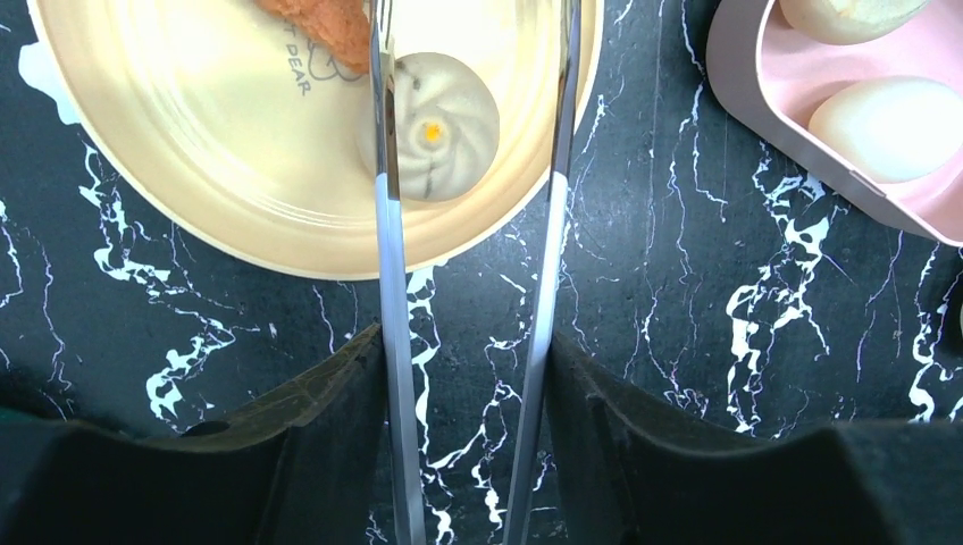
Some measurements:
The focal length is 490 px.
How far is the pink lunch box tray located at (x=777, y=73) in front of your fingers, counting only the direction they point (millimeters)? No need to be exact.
141 mm
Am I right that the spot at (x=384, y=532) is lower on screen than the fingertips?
yes
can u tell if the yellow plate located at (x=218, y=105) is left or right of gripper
left
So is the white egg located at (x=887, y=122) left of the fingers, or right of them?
right
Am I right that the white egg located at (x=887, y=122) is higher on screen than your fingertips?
yes
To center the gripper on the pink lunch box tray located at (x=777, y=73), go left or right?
right
